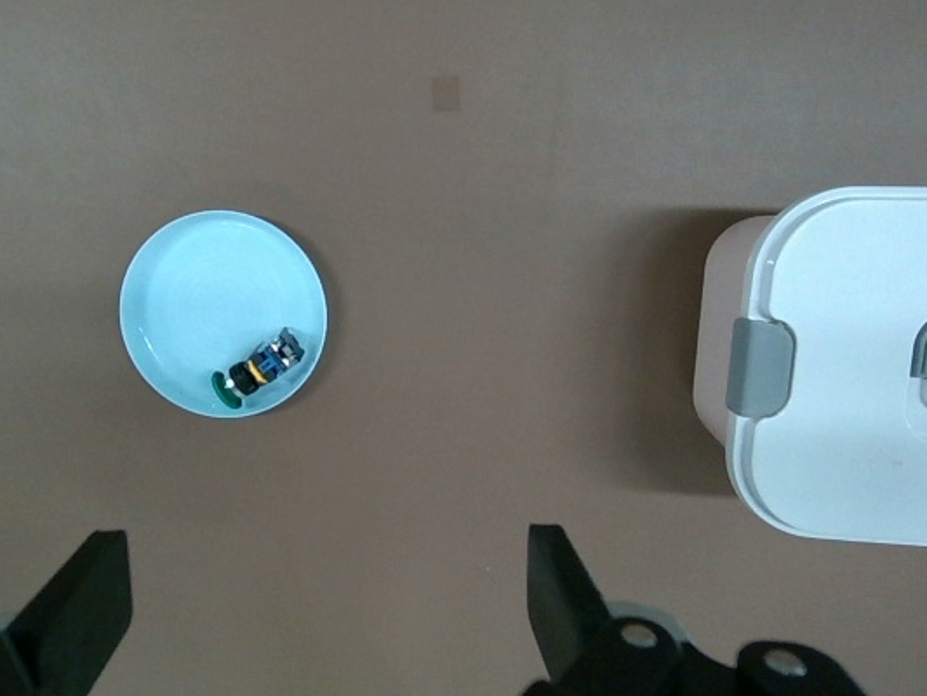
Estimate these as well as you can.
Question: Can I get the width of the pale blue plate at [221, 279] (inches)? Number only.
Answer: 7.3

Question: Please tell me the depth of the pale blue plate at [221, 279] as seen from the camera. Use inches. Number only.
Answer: 23.8

